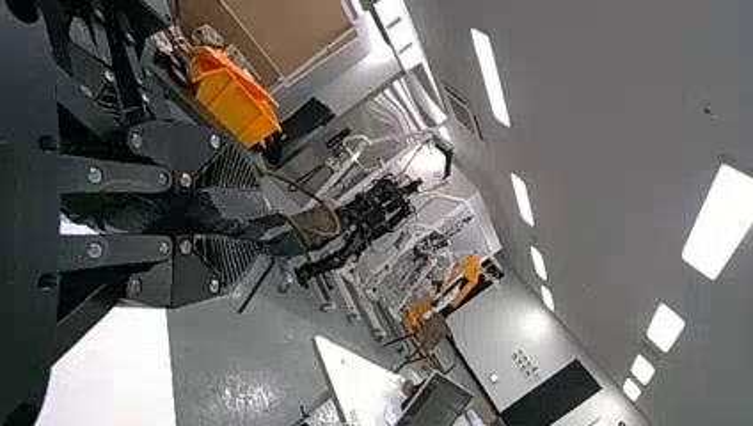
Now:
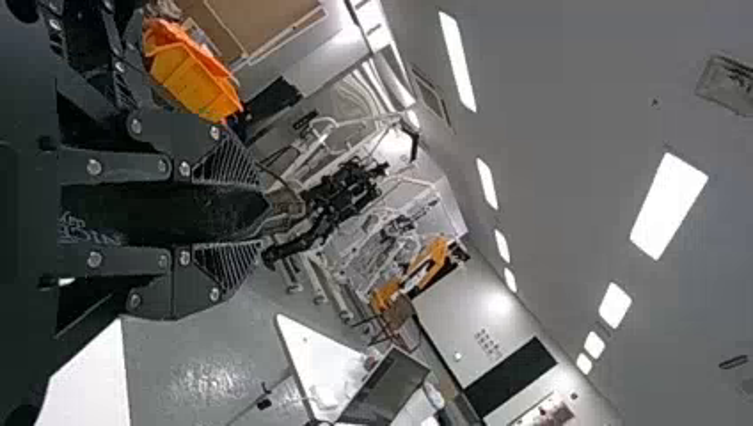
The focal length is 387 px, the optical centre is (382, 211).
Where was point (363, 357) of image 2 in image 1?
[400, 380]
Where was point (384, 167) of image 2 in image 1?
[418, 184]
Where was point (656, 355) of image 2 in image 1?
[716, 385]
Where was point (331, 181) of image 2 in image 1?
[364, 198]
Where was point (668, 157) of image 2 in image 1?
[725, 169]
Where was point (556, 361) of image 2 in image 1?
[600, 386]
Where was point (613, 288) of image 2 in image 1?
[663, 309]
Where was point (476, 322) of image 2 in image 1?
[513, 342]
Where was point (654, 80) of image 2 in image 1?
[705, 89]
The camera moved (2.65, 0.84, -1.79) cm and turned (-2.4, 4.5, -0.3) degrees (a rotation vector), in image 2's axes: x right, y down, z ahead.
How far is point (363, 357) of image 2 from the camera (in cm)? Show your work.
Same point in image 1: (400, 380)
Lens distortion: small
Corrected for the turn = (400, 380) rotated by (2.4, -4.5, 0.3) degrees = (369, 361)
Shift in x = 369 − 363 = 6 px, too small to triangulate
Depth ≈ 150.4 cm
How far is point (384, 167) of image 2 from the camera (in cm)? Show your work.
Same point in image 1: (418, 184)
Lens distortion: small
Corrected for the turn = (418, 184) rotated by (2.4, -4.5, 0.3) degrees = (388, 168)
Shift in x = 388 − 384 = 4 px, too small to triangulate
Depth ≈ 337.4 cm
